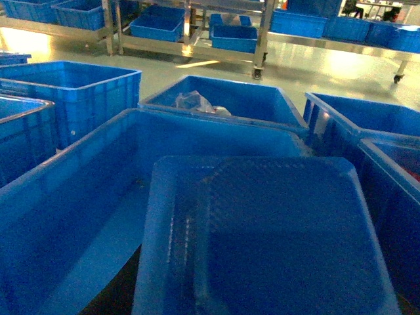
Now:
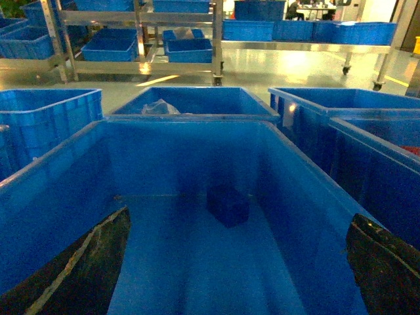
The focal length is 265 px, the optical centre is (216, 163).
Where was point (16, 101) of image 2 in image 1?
[64, 72]
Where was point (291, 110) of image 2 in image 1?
[325, 118]
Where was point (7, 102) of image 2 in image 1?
[56, 72]
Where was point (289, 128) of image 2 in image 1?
[319, 137]
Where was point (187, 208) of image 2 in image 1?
hidden
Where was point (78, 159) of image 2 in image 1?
[108, 145]
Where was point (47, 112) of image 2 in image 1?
[89, 90]
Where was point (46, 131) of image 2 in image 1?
[86, 108]
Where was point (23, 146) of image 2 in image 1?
[63, 120]
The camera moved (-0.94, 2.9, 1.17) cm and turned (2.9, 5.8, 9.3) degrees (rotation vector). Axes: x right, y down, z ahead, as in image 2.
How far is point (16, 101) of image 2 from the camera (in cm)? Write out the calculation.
Same point in image 1: (64, 72)
Lens distortion: small
Without the rotation = (64, 72) rotated by (-2.9, -5.8, -9.3) degrees = (16, 110)
Parallax in y = 110 - 101 = 9 px, too small to triangulate
Depth ≈ 90.9 cm
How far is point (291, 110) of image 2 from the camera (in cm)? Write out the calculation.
Same point in image 1: (325, 118)
Lens distortion: small
Without the rotation = (325, 118) rotated by (-2.9, -5.8, -9.3) degrees = (287, 119)
Parallax in y = 119 - 110 = 9 px, too small to triangulate
Depth ≈ 75.1 cm
